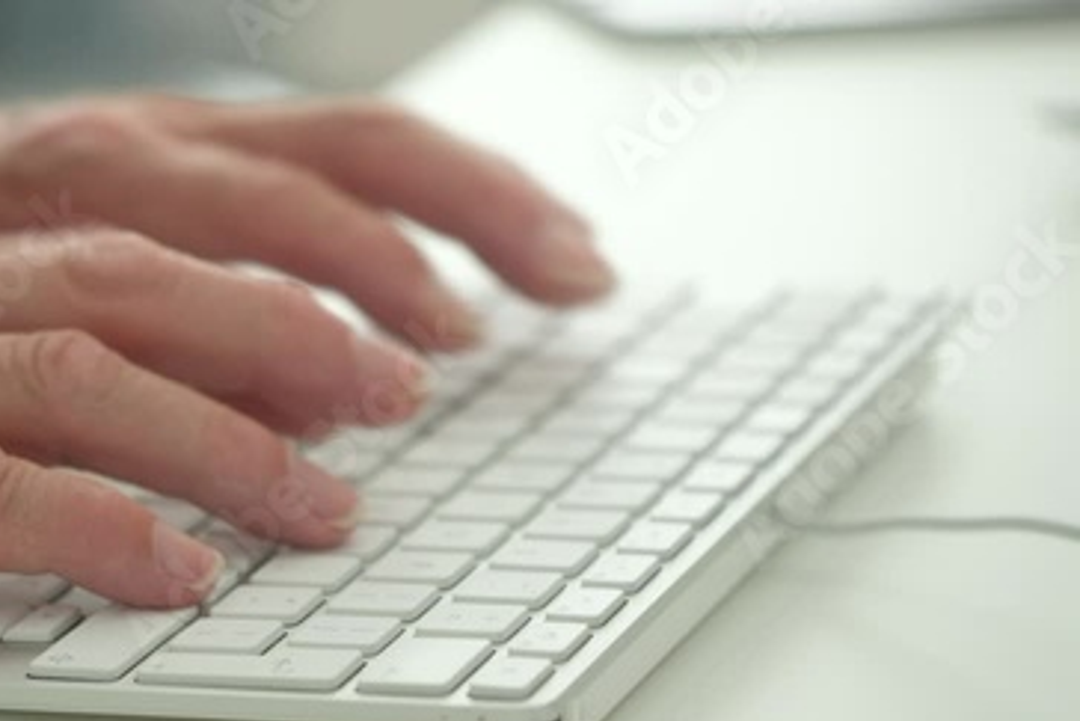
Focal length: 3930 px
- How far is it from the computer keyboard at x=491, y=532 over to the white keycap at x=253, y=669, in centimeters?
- In the real scene, the computer keyboard at x=491, y=532 and the white keycap at x=253, y=669 are separated by 7.9 centimeters, point to point.
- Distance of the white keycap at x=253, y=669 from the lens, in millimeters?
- From where the picture was taken, the white keycap at x=253, y=669 is about 744 millimeters away.
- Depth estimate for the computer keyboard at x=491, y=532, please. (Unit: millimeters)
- The computer keyboard at x=491, y=532 lies at roughly 803 millimeters from the camera.
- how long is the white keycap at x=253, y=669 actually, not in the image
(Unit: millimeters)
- At its longest, the white keycap at x=253, y=669 measures roughly 41 millimeters.
